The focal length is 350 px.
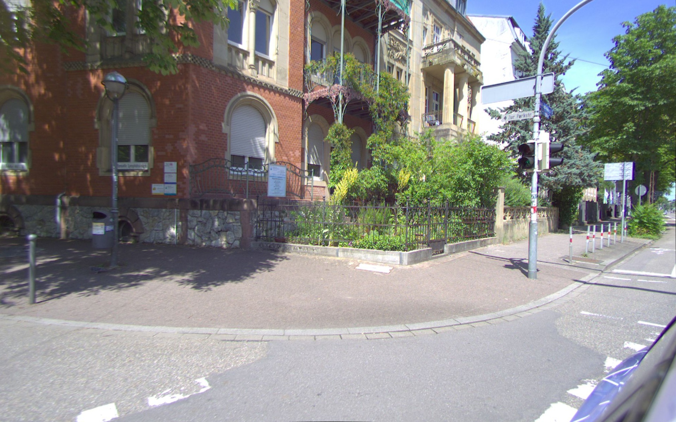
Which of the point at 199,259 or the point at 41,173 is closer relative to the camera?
the point at 199,259

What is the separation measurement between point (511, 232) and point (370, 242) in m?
8.23

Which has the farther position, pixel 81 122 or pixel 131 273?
pixel 81 122

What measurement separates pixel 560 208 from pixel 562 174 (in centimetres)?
538

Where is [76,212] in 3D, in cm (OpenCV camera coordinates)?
(-791, 17, 1076)

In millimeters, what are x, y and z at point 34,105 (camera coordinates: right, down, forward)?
(-9618, -3144, 11242)

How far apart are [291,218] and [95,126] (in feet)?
21.5

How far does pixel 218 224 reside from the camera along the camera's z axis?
31.5 ft

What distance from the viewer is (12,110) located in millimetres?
11577

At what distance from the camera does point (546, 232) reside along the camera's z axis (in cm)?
1785

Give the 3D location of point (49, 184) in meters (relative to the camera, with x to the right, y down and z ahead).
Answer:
(-9.09, -0.70, 11.18)

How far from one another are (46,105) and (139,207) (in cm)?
477

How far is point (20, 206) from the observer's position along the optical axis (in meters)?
11.3

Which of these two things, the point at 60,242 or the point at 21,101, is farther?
the point at 21,101

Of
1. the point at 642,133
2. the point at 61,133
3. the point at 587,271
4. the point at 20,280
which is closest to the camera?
the point at 20,280

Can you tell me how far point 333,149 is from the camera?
39.7ft

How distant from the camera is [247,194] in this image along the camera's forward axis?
944 cm

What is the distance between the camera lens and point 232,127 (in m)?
11.3

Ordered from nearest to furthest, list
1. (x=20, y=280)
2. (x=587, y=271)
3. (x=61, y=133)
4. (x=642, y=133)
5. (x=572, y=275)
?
(x=20, y=280)
(x=572, y=275)
(x=587, y=271)
(x=61, y=133)
(x=642, y=133)

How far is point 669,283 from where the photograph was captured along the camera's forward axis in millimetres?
7192

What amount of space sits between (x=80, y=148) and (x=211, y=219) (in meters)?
5.03

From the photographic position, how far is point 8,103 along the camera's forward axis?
11597mm

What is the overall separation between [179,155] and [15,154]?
20.8 feet
